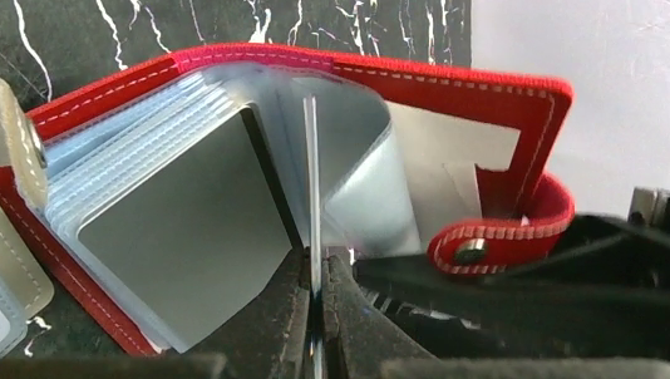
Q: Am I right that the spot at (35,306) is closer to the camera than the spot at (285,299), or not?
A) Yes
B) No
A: B
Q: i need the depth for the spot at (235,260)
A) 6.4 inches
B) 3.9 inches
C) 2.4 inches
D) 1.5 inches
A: A
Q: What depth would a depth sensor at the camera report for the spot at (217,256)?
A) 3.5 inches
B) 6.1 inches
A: B
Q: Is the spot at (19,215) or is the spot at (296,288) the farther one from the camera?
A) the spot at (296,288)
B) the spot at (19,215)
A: B
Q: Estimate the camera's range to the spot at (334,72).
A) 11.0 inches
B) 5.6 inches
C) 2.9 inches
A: B
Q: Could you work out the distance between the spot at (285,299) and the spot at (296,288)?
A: 0.3 inches
